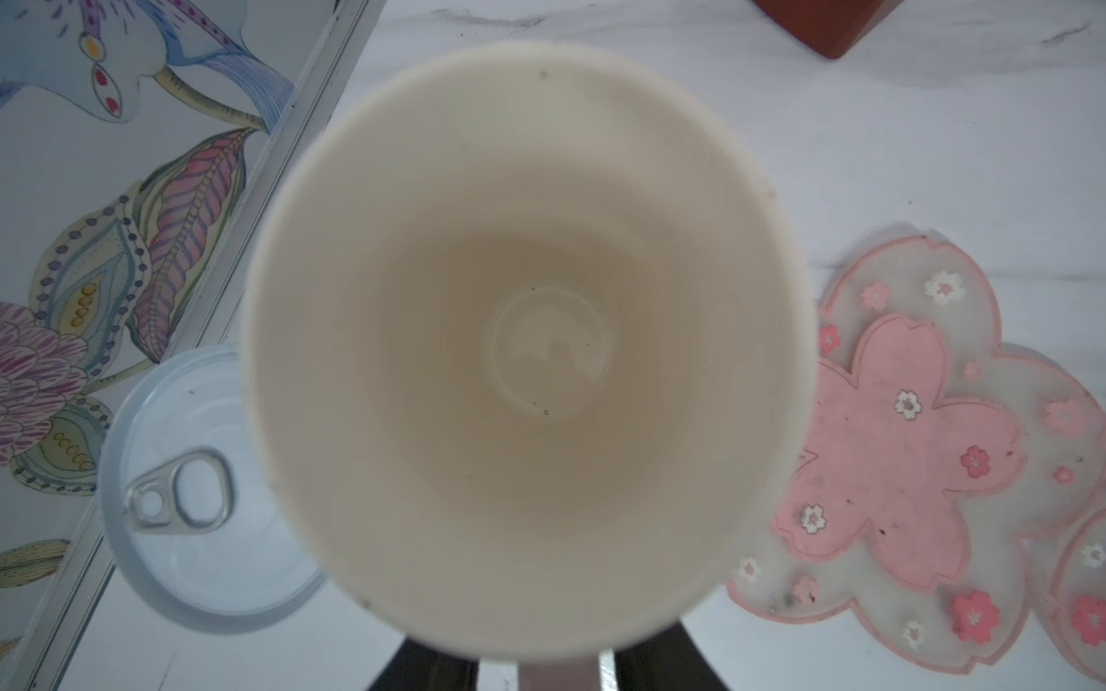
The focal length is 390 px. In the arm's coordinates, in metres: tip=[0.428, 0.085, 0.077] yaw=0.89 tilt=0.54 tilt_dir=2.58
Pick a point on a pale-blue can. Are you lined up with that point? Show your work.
Pale-blue can: pixel (197, 497)
Where the gripper would land: (555, 477)
Error right in the picture ≈ -0.099 m
Error up in the picture ≈ 0.010 m (measured in the arm's xy plane; from this camera angle, the point appears below the landing spot)
Picture right, in the arm's axes = (cos(yaw), sin(yaw)) = (cos(0.89), sin(0.89)) = (0.629, 0.777)
Picture up, in the arm's axes = (-sin(yaw), cos(yaw)) = (-0.777, 0.629)
Move = error right · picture right + error up · picture up = -0.099 · (0.629, 0.777) + 0.010 · (-0.777, 0.629) = (-0.070, -0.071) m
Goal = tip + move = (0.428, 0.085) + (-0.070, -0.071) = (0.358, 0.014) m
Distance to move = √((-0.070)² + (-0.071)²) = 0.100 m
Lined up (within 0.02 m)? 0.100 ≥ 0.02, so no
